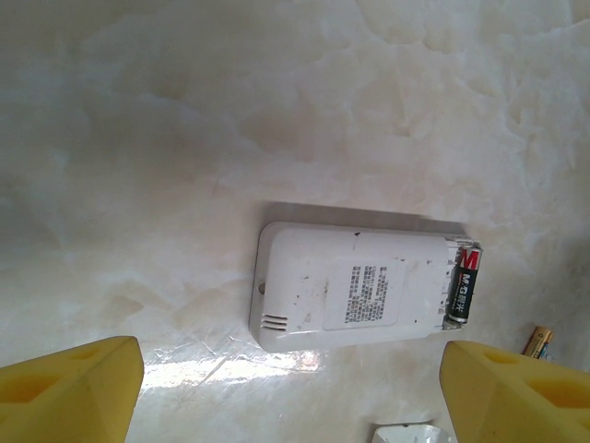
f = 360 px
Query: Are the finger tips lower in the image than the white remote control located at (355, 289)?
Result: Yes.
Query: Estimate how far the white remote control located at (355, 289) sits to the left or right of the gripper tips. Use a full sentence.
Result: Lining my fingers up with the white remote control located at (355, 289) takes a sideways move of 2.7 cm to the right.
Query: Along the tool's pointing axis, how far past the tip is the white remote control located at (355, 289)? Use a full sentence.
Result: Looking down the gripper's axis, the fingertips are behind the white remote control located at (355, 289) by 5.9 cm.
